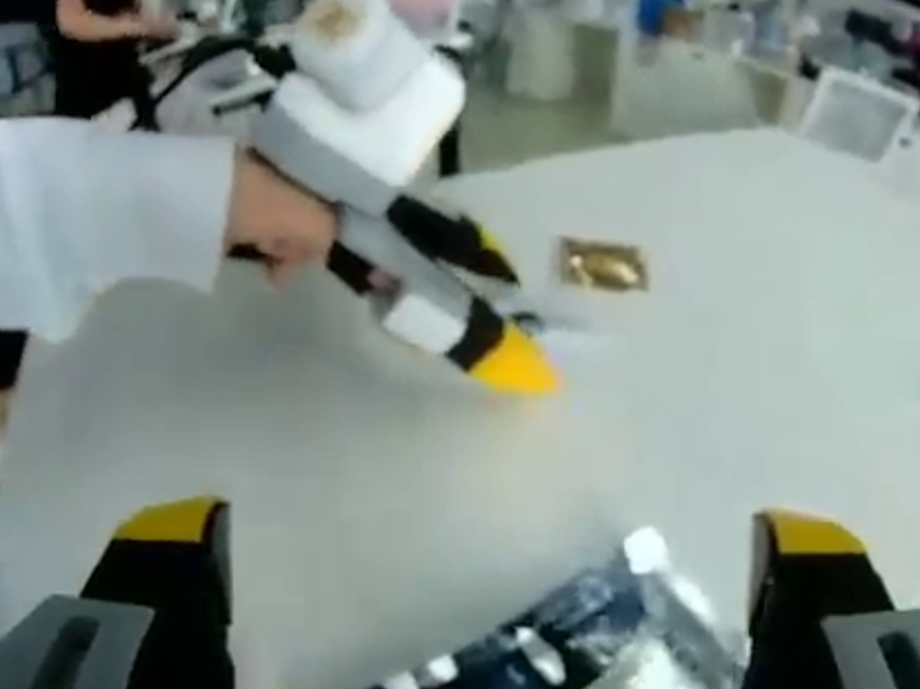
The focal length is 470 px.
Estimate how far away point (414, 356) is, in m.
0.262
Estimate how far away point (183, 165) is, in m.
0.155
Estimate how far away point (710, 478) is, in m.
0.193
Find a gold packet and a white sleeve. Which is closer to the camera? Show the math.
Gold packet: at (592, 263), depth: about 33.8 cm
White sleeve: at (152, 205), depth: about 15.0 cm
Compare the depths: 15.0 < 33.8
Closer to the camera: white sleeve
